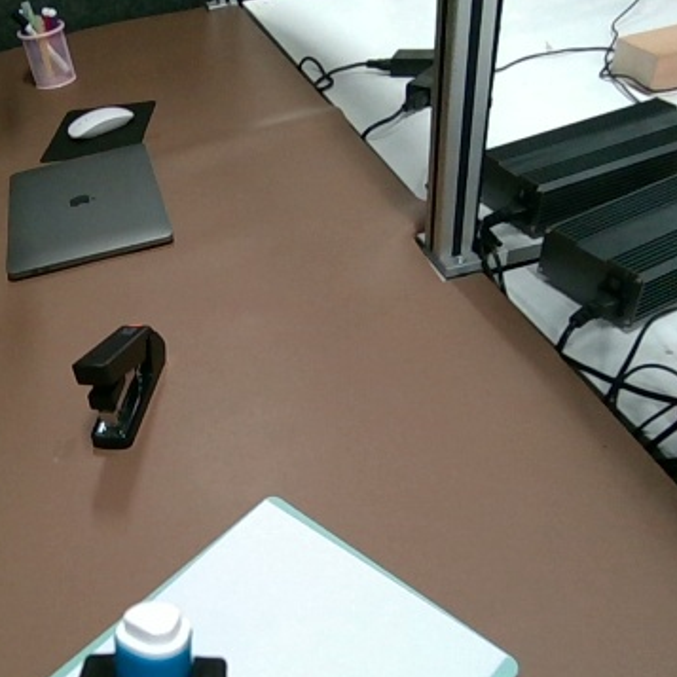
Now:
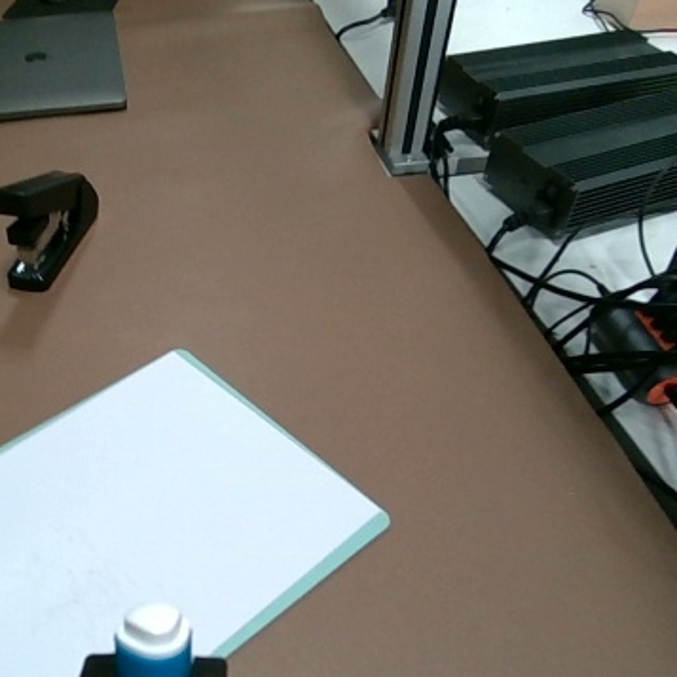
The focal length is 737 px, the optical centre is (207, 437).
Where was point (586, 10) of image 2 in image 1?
[603, 74]
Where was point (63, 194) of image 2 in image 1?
[135, 352]
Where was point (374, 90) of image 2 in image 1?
[411, 190]
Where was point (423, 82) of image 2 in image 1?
[467, 182]
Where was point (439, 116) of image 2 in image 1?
[483, 213]
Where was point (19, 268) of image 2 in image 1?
[101, 428]
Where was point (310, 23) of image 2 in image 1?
[335, 128]
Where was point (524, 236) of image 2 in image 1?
[592, 328]
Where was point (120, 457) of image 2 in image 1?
[234, 623]
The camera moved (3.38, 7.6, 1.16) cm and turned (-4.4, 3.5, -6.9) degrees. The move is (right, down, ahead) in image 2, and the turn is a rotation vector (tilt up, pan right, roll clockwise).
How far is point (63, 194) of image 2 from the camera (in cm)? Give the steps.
Match in image 1: (135, 352)
Lens distortion: small
Corrected for the turn = (135, 352) rotated by (4.4, -3.5, 6.9) degrees = (103, 282)
Disparity in y = 282 - 194 = 88 px
Pixels from centre = 282 - 437 = -155 px
Depth = (focal length · move down - pixels from centre · move ahead) / disparity = (737 · 7.6 - (-155) · 1.16) / 88 = (5601.2 - (-179.8)) / 88 = 5781 / 88 = 65.7 cm
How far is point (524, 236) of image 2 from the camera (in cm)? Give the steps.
Match in image 1: (592, 328)
Lens distortion: small
Corrected for the turn = (592, 328) rotated by (4.4, -3.5, 6.9) degrees = (554, 318)
Disparity in y = 318 - 236 = 82 px
Pixels from centre = 318 - 437 = -119 px
Depth = (focal length · move down - pixels from centre · move ahead) / disparity = (737 · 7.6 - (-119) · 1.16) / 82 = (5601.2 - (-138.04)) / 82 = 5739.24 / 82 = 70.0 cm
